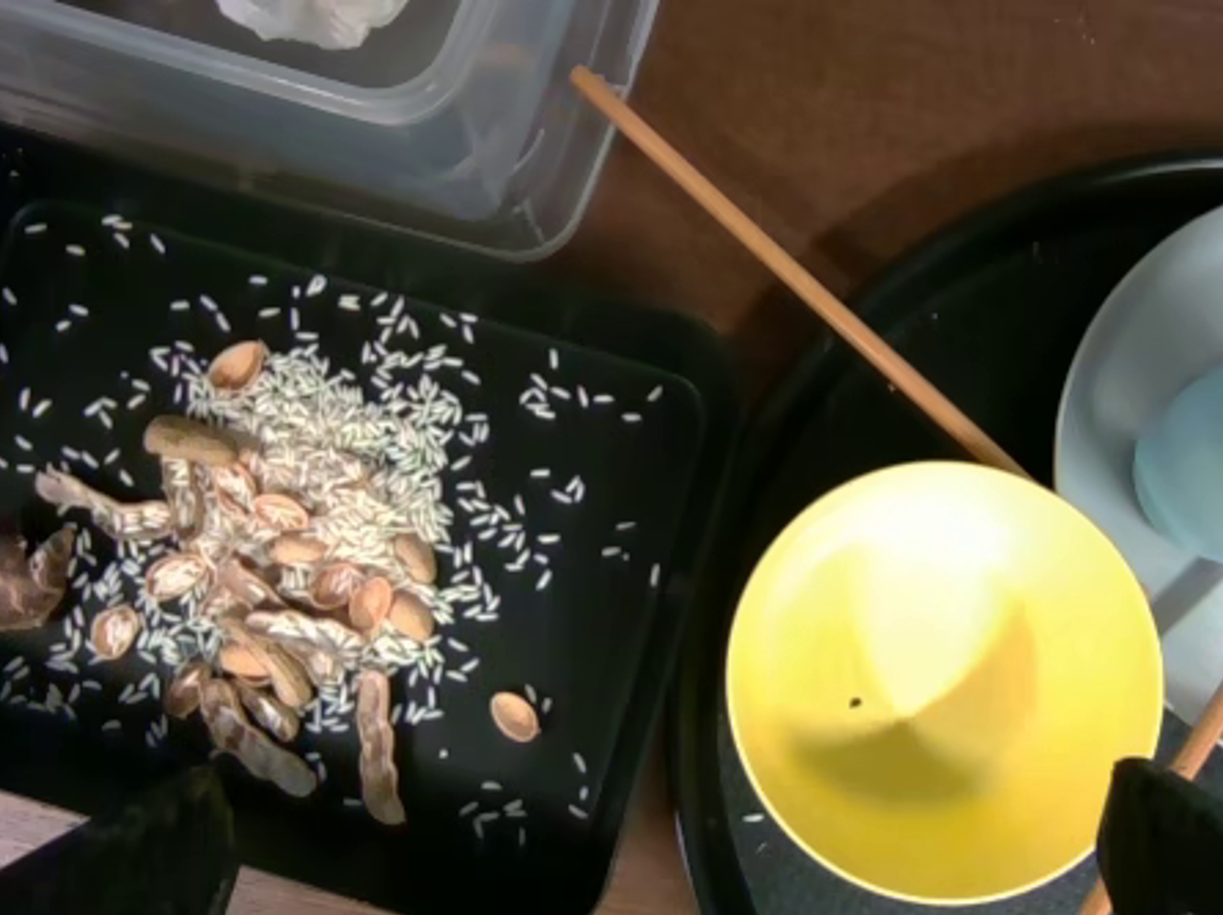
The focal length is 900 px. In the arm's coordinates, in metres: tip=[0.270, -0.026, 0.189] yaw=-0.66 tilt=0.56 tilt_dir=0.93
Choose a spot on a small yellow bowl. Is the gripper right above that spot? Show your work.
Small yellow bowl: at (944, 649)
Spot straight below the gripper: (678, 666)
Offset right in the picture ≈ 0.084 m
Offset up in the picture ≈ 0.006 m
Picture right, in the arm's axes = (cos(yaw), sin(yaw)) = (cos(-0.66), sin(-0.66)) = (0.790, -0.613)
Picture up, in the arm's axes = (-sin(yaw), cos(yaw)) = (0.613, 0.790)
Move = offset right × picture right + offset up × picture up = 0.084 × (0.790, -0.613) + 0.006 × (0.613, 0.790) = (0.070, -0.047) m
New position = tip + move = (0.270, -0.026) + (0.070, -0.047) = (0.340, -0.073) m
Distance to move = √(0.070² + (-0.047)²) = 0.084 m
Lined up (within 0.02 m)? 0.084 ≥ 0.02, so no
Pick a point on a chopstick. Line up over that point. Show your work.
Chopstick: at (867, 342)
Spot straight below the gripper: (678, 666)
Offset right in the picture ≈ 0.056 m
Offset up in the picture ≈ 0.098 m
Picture right, in the arm's axes = (cos(yaw), sin(yaw)) = (cos(-0.66), sin(-0.66)) = (0.790, -0.613)
Picture up, in the arm's axes = (-sin(yaw), cos(yaw)) = (0.613, 0.790)
Move = offset right × picture right + offset up × picture up = 0.056 × (0.790, -0.613) + 0.098 × (0.613, 0.790) = (0.104, 0.043) m
New position = tip + move = (0.270, -0.026) + (0.104, 0.043) = (0.374, 0.017) m
Distance to move = √(0.104² + 0.043²) = 0.113 m
Lined up to begin with (within 0.02 m)? 0.113 ≥ 0.02, so no
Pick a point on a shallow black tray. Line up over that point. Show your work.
Shallow black tray: at (982, 306)
Spot straight below the gripper: (678, 666)
Offset right in the picture ≈ 0.100 m
Offset up in the picture ≈ 0.118 m
Picture right, in the arm's axes = (cos(yaw), sin(yaw)) = (cos(-0.66), sin(-0.66)) = (0.790, -0.613)
Picture up, in the arm's axes = (-sin(yaw), cos(yaw)) = (0.613, 0.790)
Move = offset right × picture right + offset up × picture up = 0.100 × (0.790, -0.613) + 0.118 × (0.613, 0.790) = (0.151, 0.032) m
New position = tip + move = (0.270, -0.026) + (0.151, 0.032) = (0.421, 0.006) m
Distance to move = √(0.151² + 0.032²) = 0.154 m
Lined up to begin with (within 0.02 m)? 0.154 ≥ 0.02, so no
